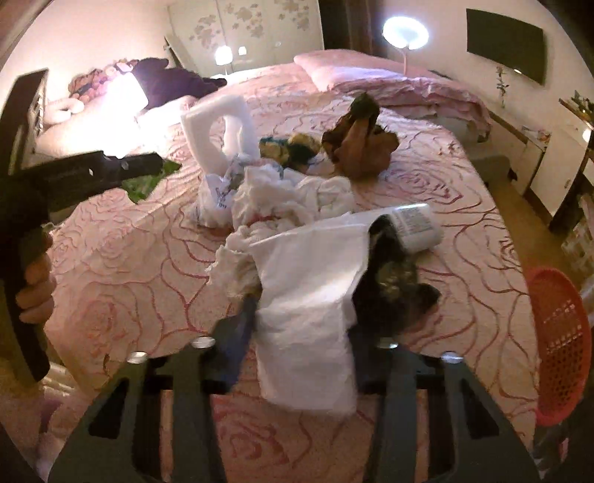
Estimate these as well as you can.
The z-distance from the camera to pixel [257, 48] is 2.51 m.
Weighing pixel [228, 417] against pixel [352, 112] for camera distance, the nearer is pixel [228, 417].
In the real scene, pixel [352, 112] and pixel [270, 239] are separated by 0.14 m, point to point.
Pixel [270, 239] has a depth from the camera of 0.12 m.
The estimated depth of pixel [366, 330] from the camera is 0.09 m.
